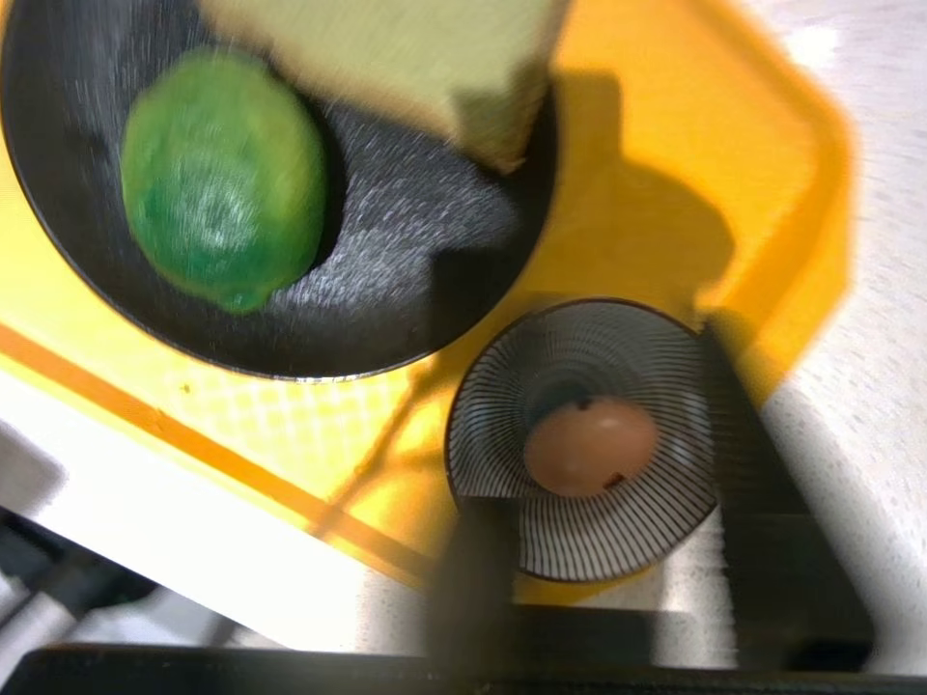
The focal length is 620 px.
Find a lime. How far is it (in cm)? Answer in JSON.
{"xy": [223, 155], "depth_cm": 18.4}
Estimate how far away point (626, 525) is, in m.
0.230
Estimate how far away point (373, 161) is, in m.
0.244
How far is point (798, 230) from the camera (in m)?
0.284
